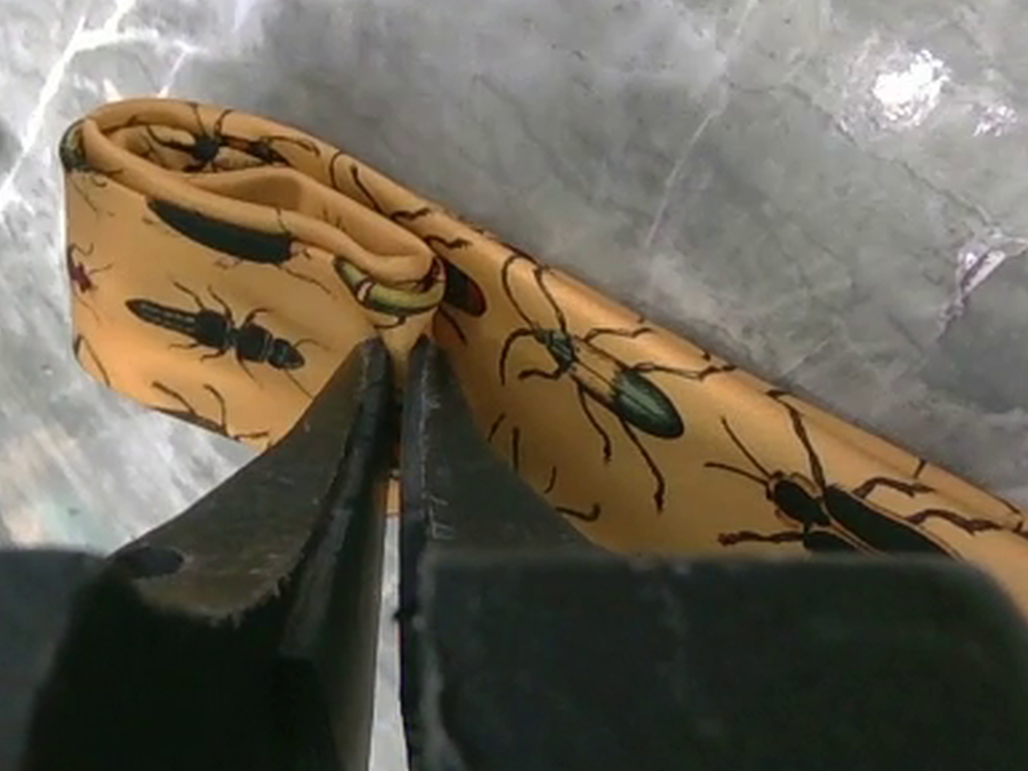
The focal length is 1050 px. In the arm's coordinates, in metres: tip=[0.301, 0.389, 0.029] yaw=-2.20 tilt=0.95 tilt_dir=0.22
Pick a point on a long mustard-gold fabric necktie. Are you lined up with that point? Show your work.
Long mustard-gold fabric necktie: pixel (236, 249)
Spot straight below the gripper: (469, 340)
Gap right in the image ≈ -0.022 m
Gap up in the image ≈ 0.015 m
Image right, in the arm's axes = (cos(yaw), sin(yaw)) = (cos(-2.20), sin(-2.20)) = (-0.589, -0.808)
Image up, in the arm's axes = (-sin(yaw), cos(yaw)) = (0.808, -0.589)
Move = gap right × image right + gap up × image up = -0.022 × (-0.589, -0.808) + 0.015 × (0.808, -0.589) = (0.025, 0.009) m
New position = tip + move = (0.301, 0.389) + (0.025, 0.009) = (0.326, 0.398) m
Length of the move = √(0.025² + 0.009²) = 0.027 m
Lined up (within 0.02 m)? 0.027 ≥ 0.02, so no
